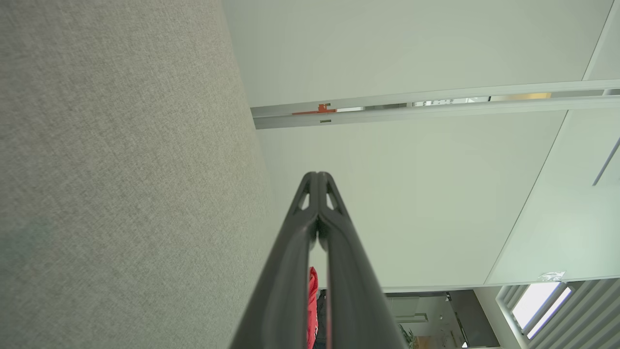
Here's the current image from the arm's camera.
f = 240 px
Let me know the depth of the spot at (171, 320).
About 19.6 centimetres.
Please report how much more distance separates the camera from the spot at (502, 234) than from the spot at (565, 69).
About 32.6 centimetres.
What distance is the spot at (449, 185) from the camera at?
About 82.4 centimetres.
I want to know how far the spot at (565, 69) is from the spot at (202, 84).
About 89.9 centimetres.
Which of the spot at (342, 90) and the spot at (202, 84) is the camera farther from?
The spot at (342, 90).
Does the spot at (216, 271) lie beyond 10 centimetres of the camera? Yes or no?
Yes.
